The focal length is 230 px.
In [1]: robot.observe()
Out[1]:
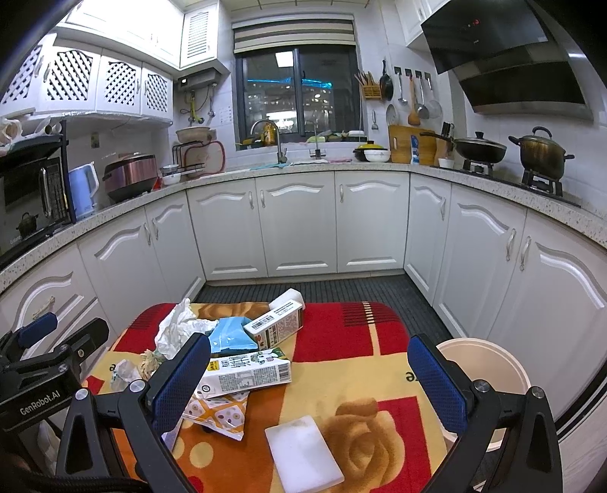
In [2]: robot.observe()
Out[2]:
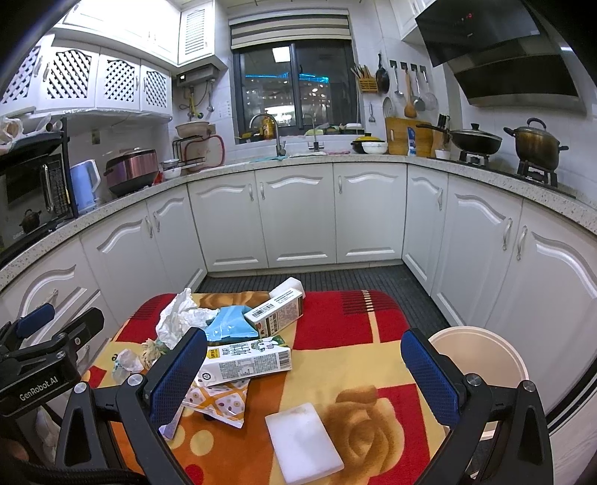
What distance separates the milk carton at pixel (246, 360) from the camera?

~0.26 m

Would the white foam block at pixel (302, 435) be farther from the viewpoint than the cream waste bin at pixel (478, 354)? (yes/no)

No

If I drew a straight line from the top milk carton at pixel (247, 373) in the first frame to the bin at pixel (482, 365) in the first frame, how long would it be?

~0.50 m

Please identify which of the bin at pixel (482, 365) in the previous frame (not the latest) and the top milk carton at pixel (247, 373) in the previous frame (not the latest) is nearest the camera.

The top milk carton

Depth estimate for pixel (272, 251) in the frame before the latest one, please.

~1.47 m

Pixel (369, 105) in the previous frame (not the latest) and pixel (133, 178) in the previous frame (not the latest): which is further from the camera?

Pixel (369, 105) in the previous frame (not the latest)

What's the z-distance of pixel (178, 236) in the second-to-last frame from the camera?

~1.19 m

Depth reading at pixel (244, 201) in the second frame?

~1.34 m

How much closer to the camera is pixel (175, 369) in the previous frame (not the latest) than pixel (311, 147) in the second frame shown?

1.50 m

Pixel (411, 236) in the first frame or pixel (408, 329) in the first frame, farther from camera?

Pixel (411, 236) in the first frame

